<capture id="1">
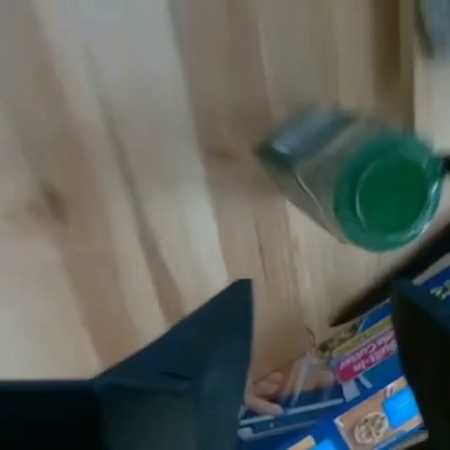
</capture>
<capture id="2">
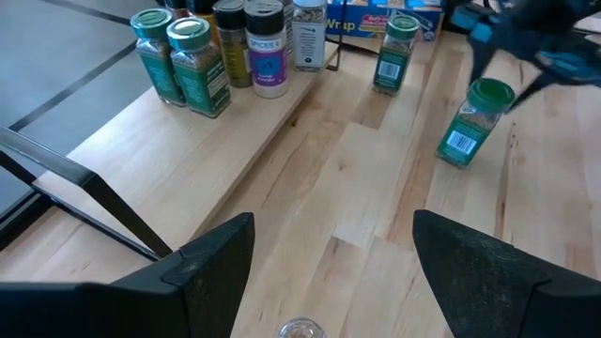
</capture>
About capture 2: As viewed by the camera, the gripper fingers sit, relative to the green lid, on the right.
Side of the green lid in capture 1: right.
